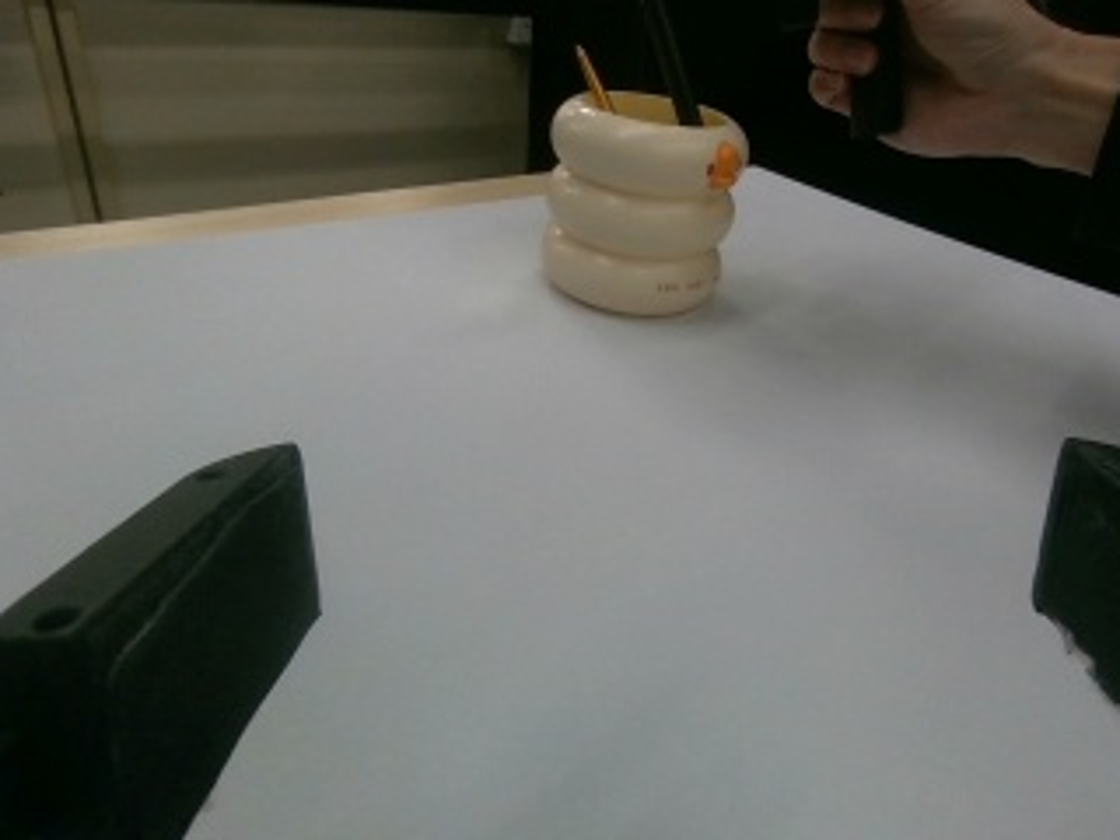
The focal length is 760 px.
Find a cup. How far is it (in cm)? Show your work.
Pixel: (645, 169)
Endpoints: (550, 185), (731, 225)
Size in pixels = sqrt((731 - 550)^2 + (225 - 185)^2) = 185 px
Real size ≈ 9.5 cm
Depth = focal length * real size / size in pixels = 760 * 9.5 / 185 = 39.0 cm
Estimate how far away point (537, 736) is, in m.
0.19
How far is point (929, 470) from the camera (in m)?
0.32
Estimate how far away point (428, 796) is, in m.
0.17
